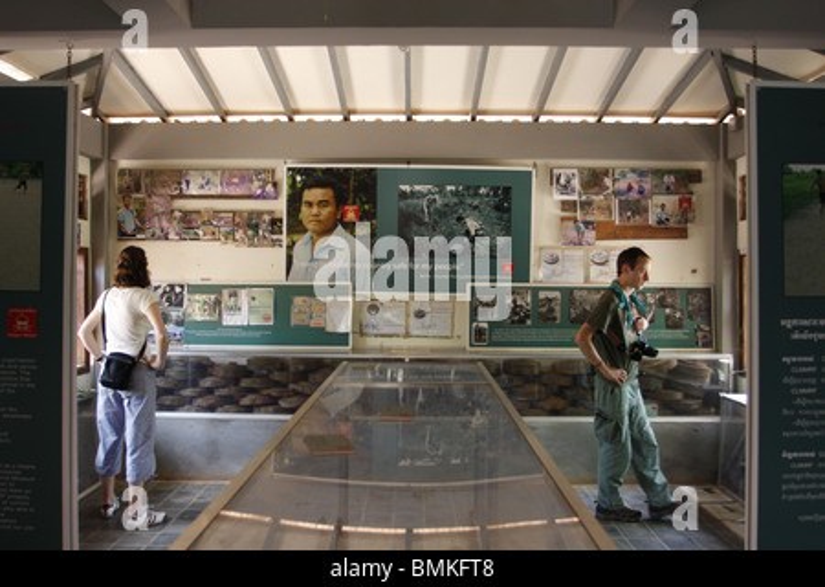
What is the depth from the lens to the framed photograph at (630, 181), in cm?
541.8
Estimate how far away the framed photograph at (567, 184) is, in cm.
542.6
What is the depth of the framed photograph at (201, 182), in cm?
545.3
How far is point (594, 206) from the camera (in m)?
5.438
